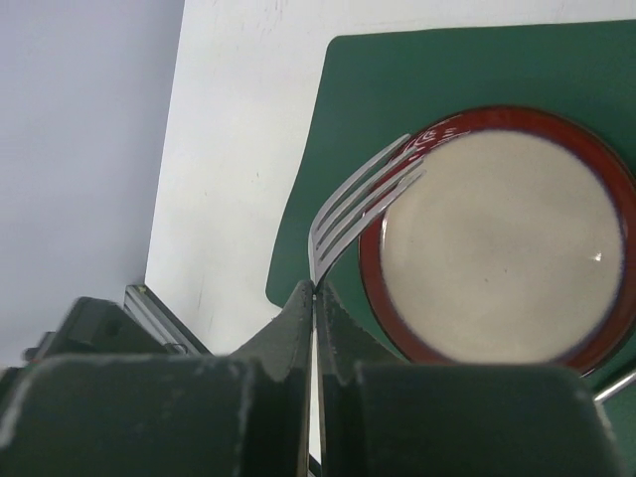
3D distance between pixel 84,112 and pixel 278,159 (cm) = 43
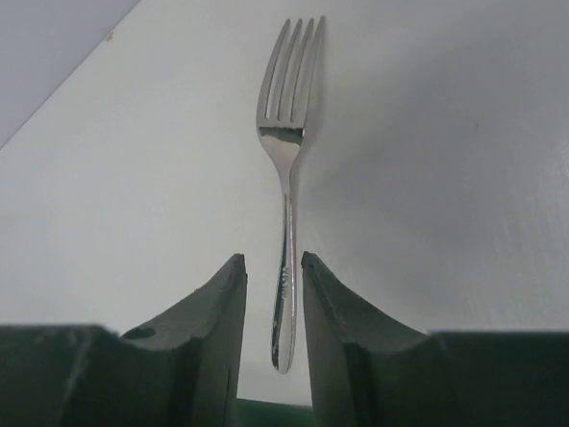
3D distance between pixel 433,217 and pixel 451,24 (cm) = 7
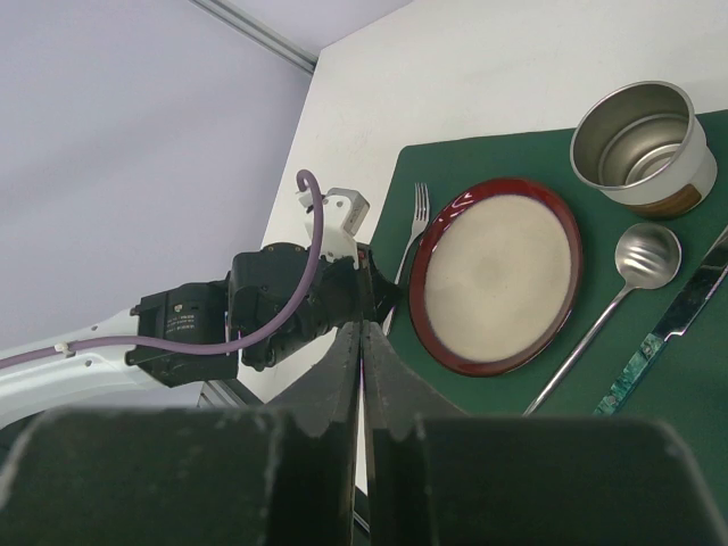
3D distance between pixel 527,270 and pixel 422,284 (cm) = 13
